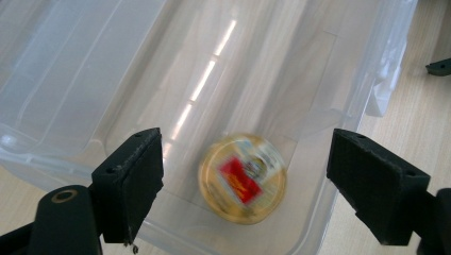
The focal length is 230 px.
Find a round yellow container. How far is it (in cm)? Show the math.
Location: (243, 177)
Opposite edges: (211, 146), (273, 209)
Apparent size = √((273 - 211)² + (209 - 146)²) = 88 px
Physical size ≈ 7.1 cm
Distance from the camera = focal length · physical size / apparent size = 230 · 7.1 / 88 = 18.6 cm
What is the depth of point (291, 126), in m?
0.23
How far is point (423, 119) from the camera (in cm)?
22.2
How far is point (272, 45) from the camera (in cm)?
24.4
